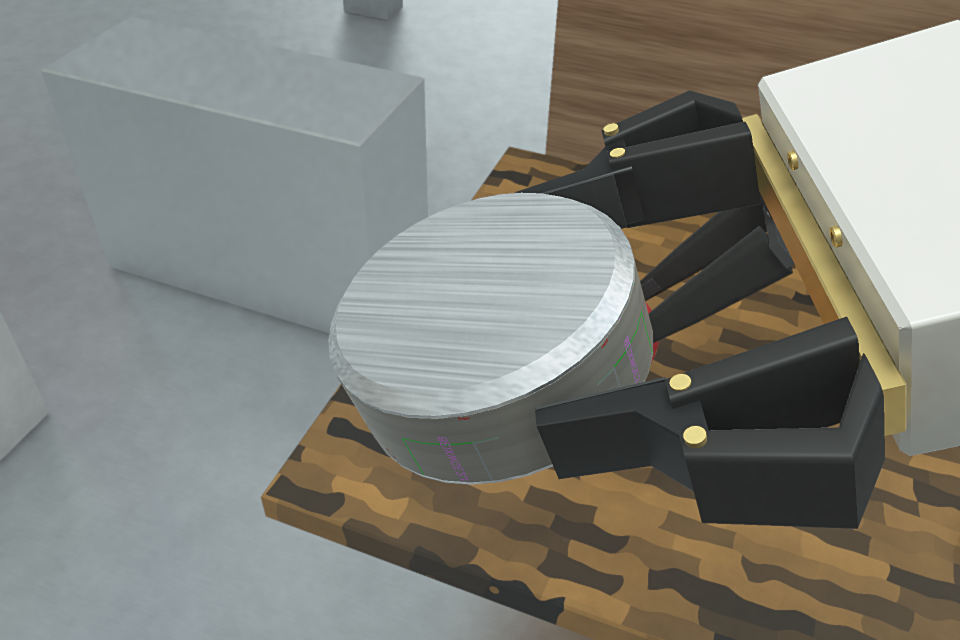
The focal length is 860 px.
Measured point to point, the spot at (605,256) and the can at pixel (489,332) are 3.6 cm apart.
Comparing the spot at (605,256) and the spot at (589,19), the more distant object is the spot at (589,19).
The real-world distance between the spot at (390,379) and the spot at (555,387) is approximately 4.0 cm.
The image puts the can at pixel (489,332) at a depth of 21.0 cm.
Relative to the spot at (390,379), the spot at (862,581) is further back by 39.0 cm.
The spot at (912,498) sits 65.1 cm from the camera.
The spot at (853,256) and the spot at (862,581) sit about 48.9 cm from each other.
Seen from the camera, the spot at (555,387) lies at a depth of 19.9 cm.
